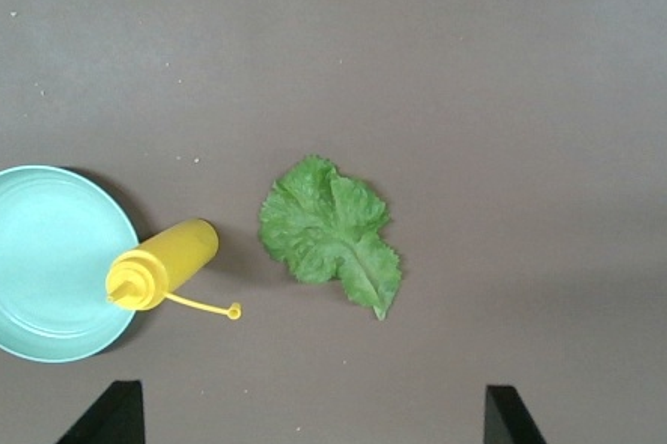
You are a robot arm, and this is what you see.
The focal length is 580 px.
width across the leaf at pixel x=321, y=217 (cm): 14.2
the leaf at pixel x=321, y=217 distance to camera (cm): 55.6
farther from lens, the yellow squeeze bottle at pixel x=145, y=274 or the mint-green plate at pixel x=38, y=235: mint-green plate
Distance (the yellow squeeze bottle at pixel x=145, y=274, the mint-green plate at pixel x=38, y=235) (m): 0.223
